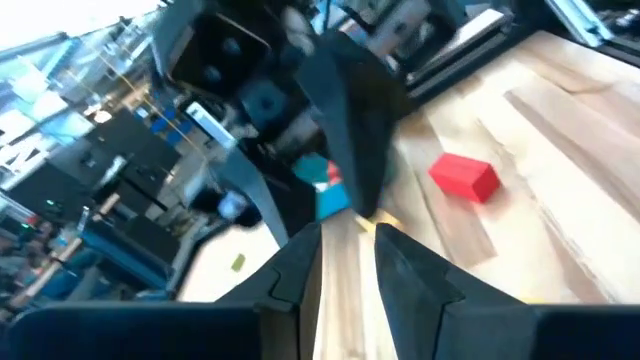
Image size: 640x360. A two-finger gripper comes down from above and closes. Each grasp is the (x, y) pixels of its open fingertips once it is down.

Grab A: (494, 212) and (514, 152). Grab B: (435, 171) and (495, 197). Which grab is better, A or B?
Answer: B

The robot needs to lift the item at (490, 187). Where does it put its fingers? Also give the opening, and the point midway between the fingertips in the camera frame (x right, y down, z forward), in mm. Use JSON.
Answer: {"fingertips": [[452, 209], [477, 155]], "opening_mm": 74, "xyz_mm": [148, -1, 332]}

